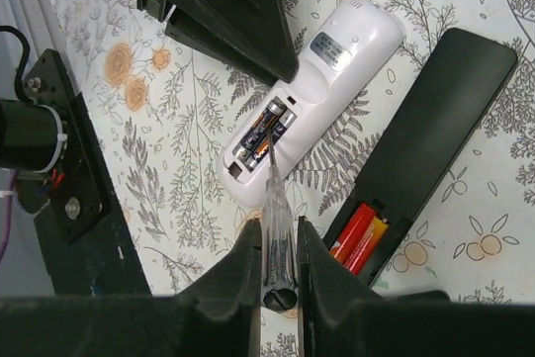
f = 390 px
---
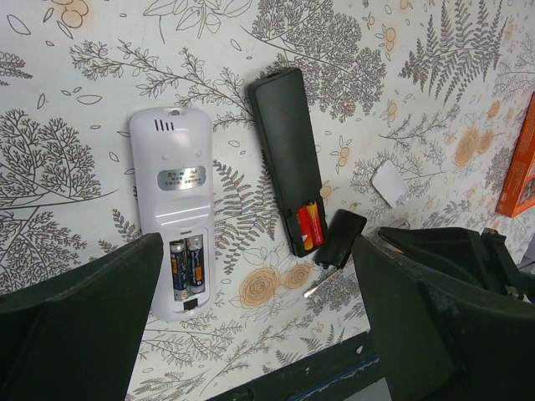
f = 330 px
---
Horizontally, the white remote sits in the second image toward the left.
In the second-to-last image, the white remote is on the right.
